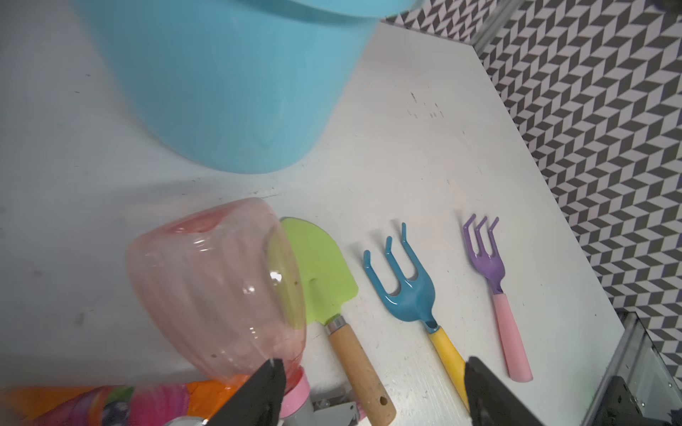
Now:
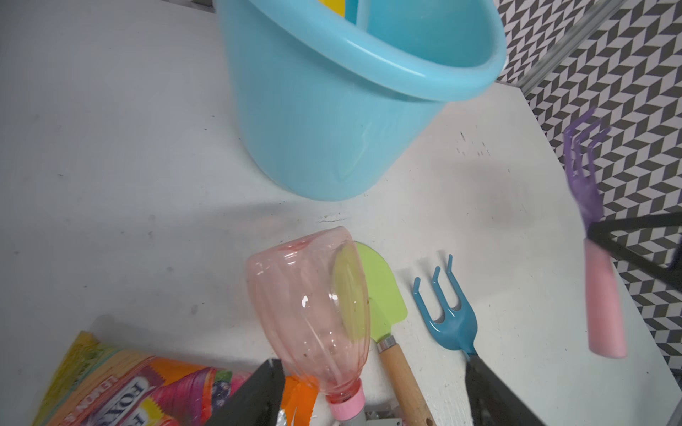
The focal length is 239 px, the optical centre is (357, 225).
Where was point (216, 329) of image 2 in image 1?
[116, 340]
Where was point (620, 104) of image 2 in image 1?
[567, 58]
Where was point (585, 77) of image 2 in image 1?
[534, 31]
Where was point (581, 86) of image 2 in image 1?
[531, 42]
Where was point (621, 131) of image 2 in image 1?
[569, 86]
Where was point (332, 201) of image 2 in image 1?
[266, 175]
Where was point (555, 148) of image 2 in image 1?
[510, 109]
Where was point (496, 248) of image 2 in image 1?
[453, 212]
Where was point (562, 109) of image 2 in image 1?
[514, 67]
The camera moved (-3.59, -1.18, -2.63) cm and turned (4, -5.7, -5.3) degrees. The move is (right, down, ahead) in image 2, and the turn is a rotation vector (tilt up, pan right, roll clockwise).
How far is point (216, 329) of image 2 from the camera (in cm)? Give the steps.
In image 1: (116, 340)
Lens distortion: small, but non-square pixels can throw off triangulation
Depth by eye ≈ 19.7 cm
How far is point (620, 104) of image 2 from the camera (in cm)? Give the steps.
In image 1: (567, 58)
Lens distortion: small, but non-square pixels can throw off triangulation
Depth by eye ≈ 51.5 cm
